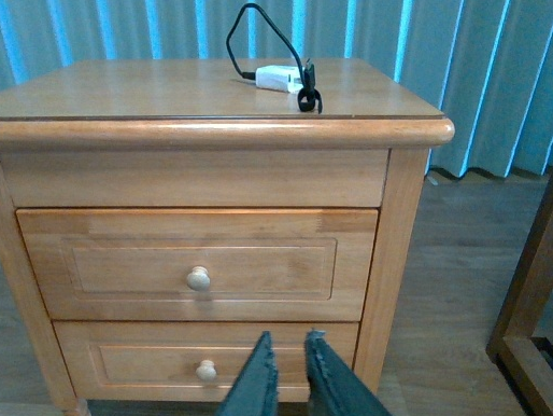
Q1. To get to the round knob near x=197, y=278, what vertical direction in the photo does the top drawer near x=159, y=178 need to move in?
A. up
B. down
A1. B

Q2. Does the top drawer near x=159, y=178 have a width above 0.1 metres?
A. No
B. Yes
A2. A

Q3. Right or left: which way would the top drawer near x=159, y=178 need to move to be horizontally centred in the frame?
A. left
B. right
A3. B

